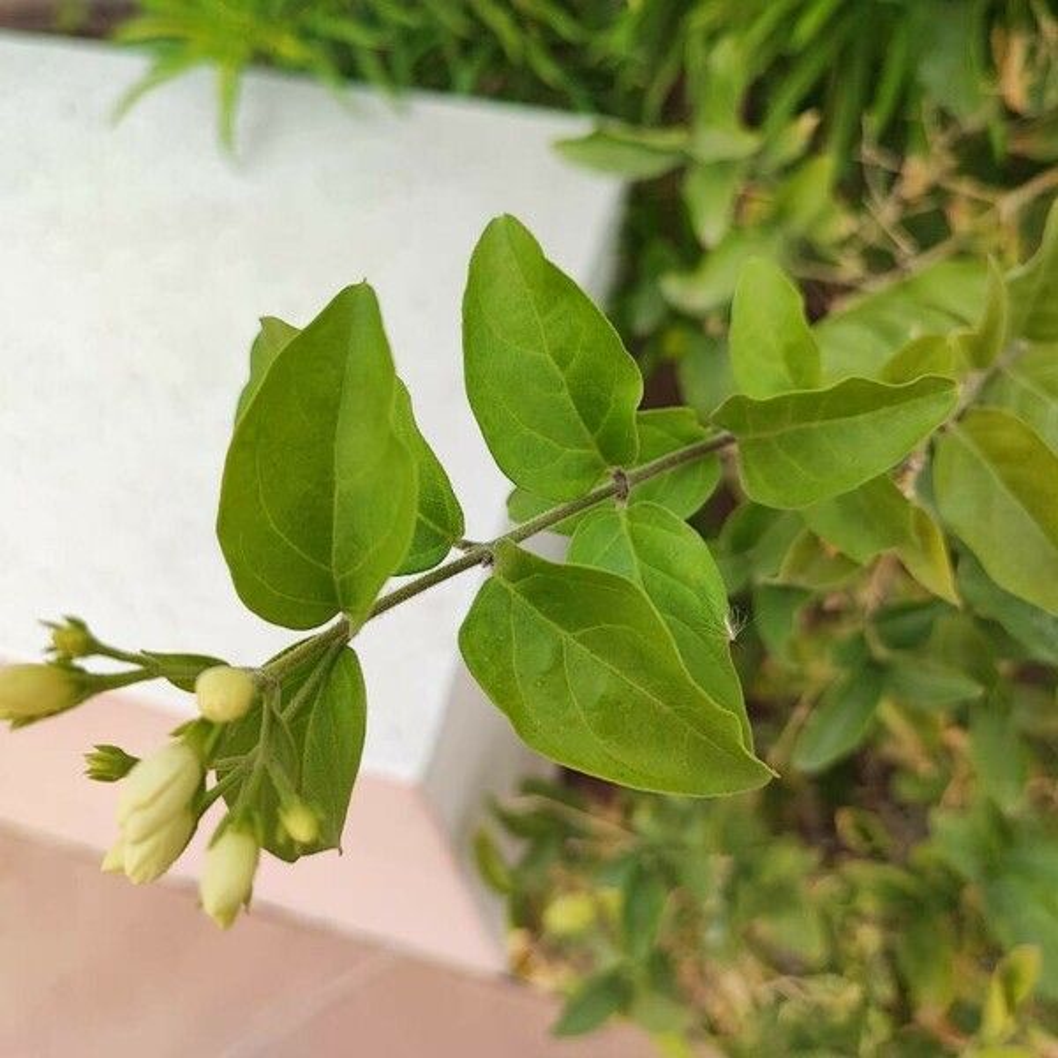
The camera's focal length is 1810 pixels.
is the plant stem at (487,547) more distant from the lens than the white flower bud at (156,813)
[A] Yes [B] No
A
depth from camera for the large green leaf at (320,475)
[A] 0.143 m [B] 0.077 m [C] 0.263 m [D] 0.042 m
C
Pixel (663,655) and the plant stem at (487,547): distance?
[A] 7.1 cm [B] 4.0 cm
B
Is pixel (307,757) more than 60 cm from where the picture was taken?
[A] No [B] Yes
A
